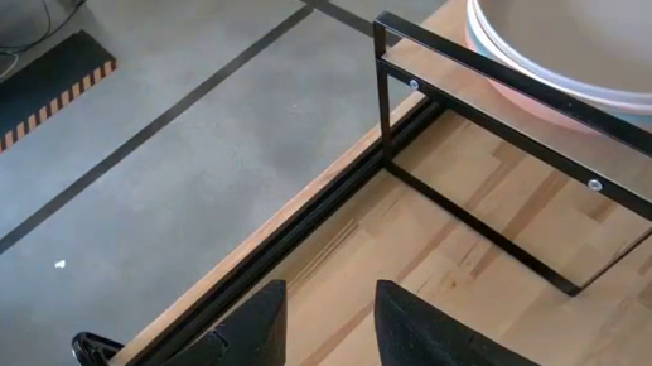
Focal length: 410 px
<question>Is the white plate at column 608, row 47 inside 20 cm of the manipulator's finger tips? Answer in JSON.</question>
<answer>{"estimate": false}</answer>
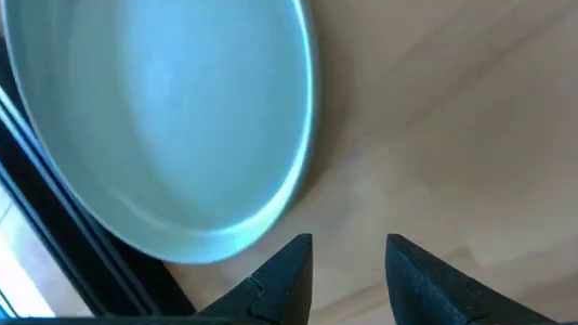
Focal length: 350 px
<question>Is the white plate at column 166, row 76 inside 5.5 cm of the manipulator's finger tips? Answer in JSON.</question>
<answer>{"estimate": false}</answer>
